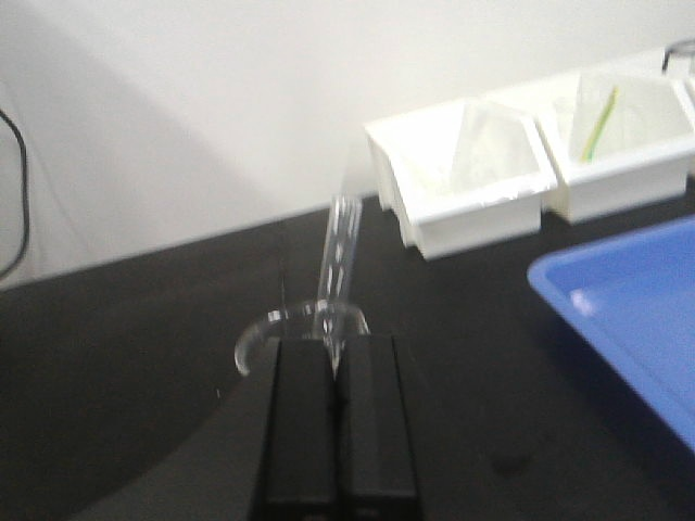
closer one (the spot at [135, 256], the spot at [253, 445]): The spot at [253, 445].
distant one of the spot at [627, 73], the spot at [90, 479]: The spot at [627, 73].
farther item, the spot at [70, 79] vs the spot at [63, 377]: The spot at [70, 79].
